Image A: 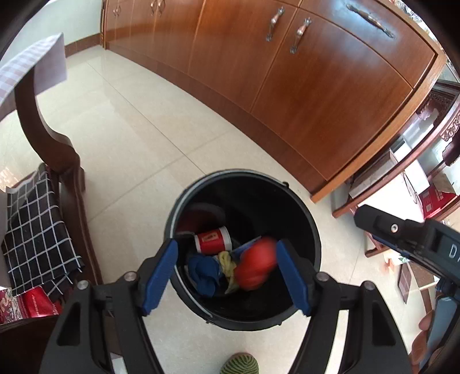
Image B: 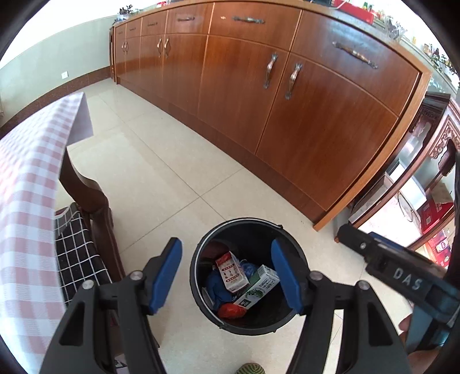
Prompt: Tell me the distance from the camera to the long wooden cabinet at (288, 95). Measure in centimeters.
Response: 47.5cm

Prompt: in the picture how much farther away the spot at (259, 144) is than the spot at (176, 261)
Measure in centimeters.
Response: 58.1cm

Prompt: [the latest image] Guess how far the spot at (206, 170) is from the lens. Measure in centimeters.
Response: 77.9cm

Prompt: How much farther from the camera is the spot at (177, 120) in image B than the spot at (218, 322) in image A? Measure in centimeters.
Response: 84.2cm

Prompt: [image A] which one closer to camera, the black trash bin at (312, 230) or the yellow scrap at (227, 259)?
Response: the black trash bin

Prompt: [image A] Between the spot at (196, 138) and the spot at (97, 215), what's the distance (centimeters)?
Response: 43.5cm

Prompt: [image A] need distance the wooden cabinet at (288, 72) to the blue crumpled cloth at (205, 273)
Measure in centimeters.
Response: 58.3cm

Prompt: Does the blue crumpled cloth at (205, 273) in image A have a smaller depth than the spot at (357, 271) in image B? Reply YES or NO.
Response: YES

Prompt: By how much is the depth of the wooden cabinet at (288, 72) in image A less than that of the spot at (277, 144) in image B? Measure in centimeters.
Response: 21.0cm

